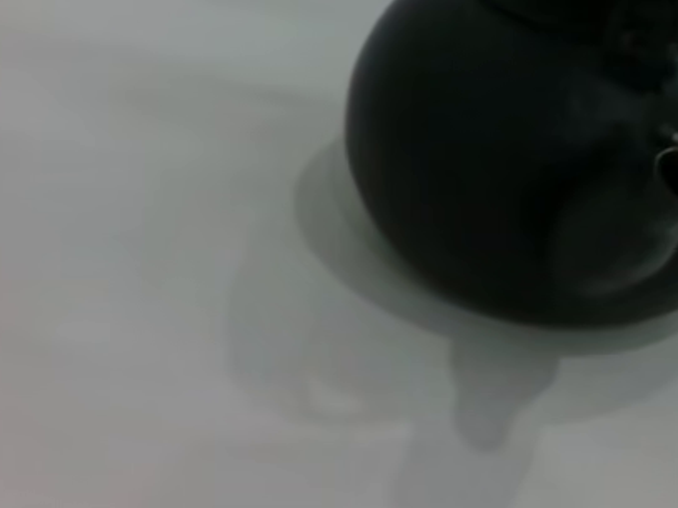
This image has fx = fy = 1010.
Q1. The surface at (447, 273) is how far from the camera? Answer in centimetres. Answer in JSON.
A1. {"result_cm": 28.4}

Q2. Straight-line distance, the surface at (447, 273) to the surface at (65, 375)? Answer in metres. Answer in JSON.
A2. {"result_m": 0.107}

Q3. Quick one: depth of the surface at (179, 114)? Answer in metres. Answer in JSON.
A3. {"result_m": 0.386}

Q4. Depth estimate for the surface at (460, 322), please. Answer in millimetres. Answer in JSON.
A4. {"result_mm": 296}

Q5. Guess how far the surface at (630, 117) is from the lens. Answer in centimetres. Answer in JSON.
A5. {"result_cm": 24.0}

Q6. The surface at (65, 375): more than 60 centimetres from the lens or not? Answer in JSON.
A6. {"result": false}

